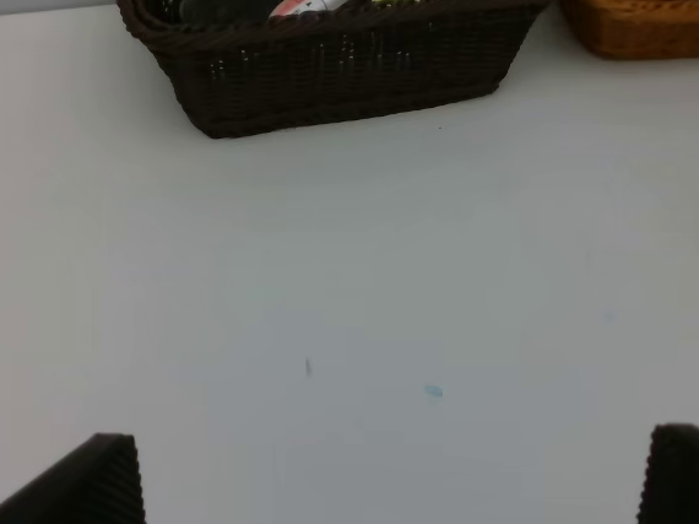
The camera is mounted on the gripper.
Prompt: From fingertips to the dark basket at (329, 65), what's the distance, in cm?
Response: Approximately 41.0 cm

